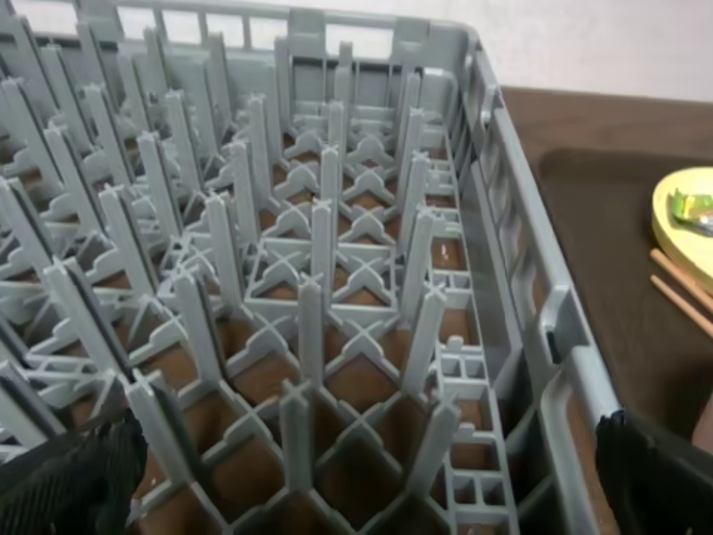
### Give an estimate of the distance between the spot at pixel (553, 174) and the spot at pixel (285, 138). Give it in metres.
0.248 meters

### What is the depth separation between the spot at pixel (386, 245) and the spot at pixel (676, 198), the farther of the two? Give it in metres.
0.061 meters

### Need to know the nearer one: the spot at pixel (670, 391) or the spot at pixel (285, 138).
The spot at pixel (670, 391)

### Do you think the spot at pixel (85, 416) or the spot at pixel (553, 174) is closer to the camera?
The spot at pixel (85, 416)

### Please tell me the depth of the spot at pixel (539, 138) as seen from the camera. Give it in metres.
0.487 meters

